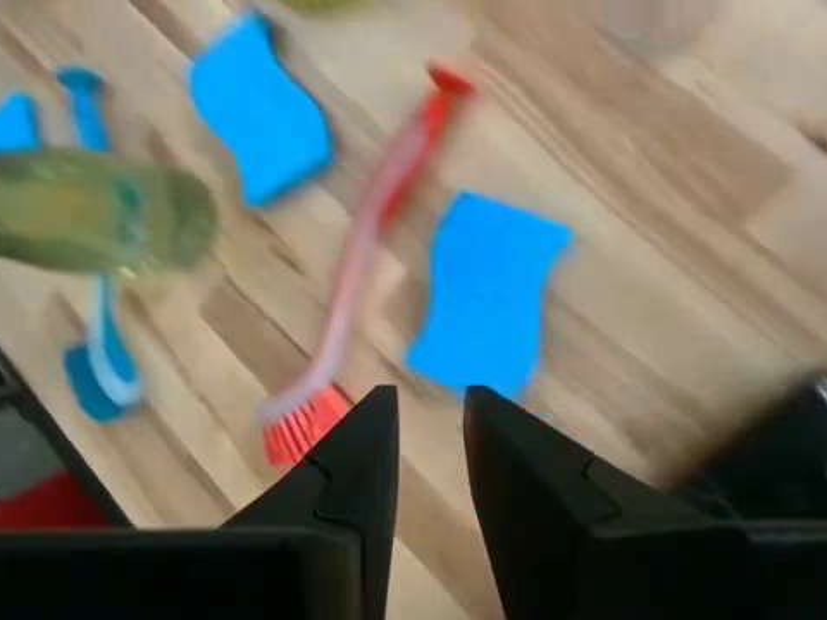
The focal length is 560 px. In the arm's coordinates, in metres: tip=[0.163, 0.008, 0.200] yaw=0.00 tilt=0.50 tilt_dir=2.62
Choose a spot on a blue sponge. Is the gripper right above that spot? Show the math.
Blue sponge: pixel (498, 248)
Where the gripper would land: (577, 302)
Gap right in the picture ≈ -0.042 m
Gap up in the picture ≈ 0.028 m
Picture right, in the arm's axes = (cos(yaw), sin(yaw)) = (cos(0.00), sin(0.00)) = (1.000, 0.000)
Picture up, in the arm's axes = (-sin(yaw), cos(yaw)) = (0.000, 1.000)
Move = gap right · picture right + gap up · picture up = -0.042 · (1.000, 0.000) + 0.028 · (0.000, 1.000) = (-0.042, 0.028) m
New position = tip + move = (0.163, 0.008) + (-0.042, 0.028) = (0.121, 0.036) m
Length of the move = √((-0.042)² + 0.028²) = 0.050 m
Lined up (within 0.02 m)? 0.050 ≥ 0.02, so no
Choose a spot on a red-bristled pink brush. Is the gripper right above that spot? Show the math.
Red-bristled pink brush: pixel (302, 412)
Where the gripper would land: (577, 302)
Gap right in the picture ≈ -0.156 m
Gap up in the picture ≈ -0.073 m
Picture right, in the arm's axes = (cos(yaw), sin(yaw)) = (cos(0.00), sin(0.00)) = (1.000, 0.000)
Picture up, in the arm's axes = (-sin(yaw), cos(yaw)) = (0.000, 1.000)
Move = gap right · picture right + gap up · picture up = -0.156 · (1.000, 0.000) + (-0.073) · (0.000, 1.000) = (-0.156, -0.073) m
New position = tip + move = (0.163, 0.008) + (-0.156, -0.073) = (0.007, -0.065) m
Length of the move = √((-0.156)² + (-0.073)²) = 0.172 m
Lined up (within 0.02 m)? 0.172 ≥ 0.02, so no
